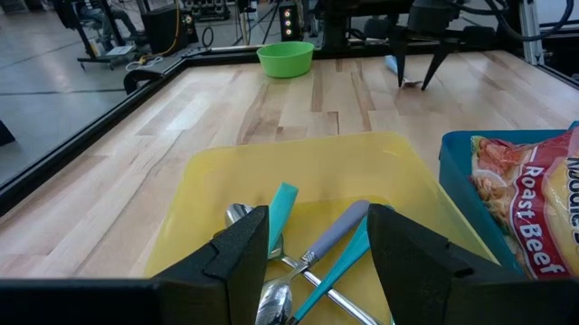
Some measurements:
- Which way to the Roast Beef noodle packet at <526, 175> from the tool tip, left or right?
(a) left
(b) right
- (b)
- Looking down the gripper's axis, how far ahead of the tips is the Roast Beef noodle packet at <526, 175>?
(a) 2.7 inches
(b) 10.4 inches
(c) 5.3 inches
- (a)
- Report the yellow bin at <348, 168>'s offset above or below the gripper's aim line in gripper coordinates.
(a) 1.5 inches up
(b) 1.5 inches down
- (b)
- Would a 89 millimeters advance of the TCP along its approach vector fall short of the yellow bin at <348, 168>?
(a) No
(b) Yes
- (b)
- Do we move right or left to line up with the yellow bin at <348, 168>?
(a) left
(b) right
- (b)
